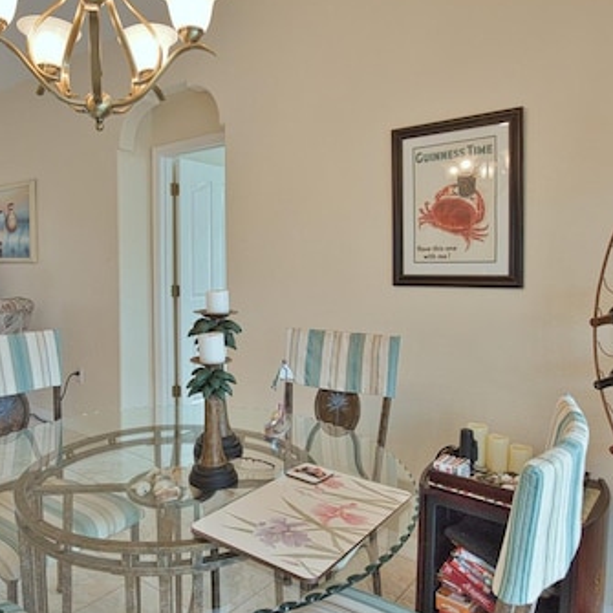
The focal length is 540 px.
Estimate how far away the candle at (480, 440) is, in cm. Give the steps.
Edge pixels: (475, 421), (485, 468)
Actual size ≈ 16.7 cm
Apparent size = √((485 − 475)² + (468 − 421)²) = 48 px
Depth = focal length × actual size / apparent size = 540 × 16.7 / 48 = 187.9 cm
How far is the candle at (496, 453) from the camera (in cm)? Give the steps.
Edge pixels: (499, 434), (496, 473)
Actual size ≈ 13.2 cm
Apparent size = √((499 − 496)² + (473 − 434)²) = 39 px
Depth = focal length × actual size / apparent size = 540 × 13.2 / 39 = 182.8 cm
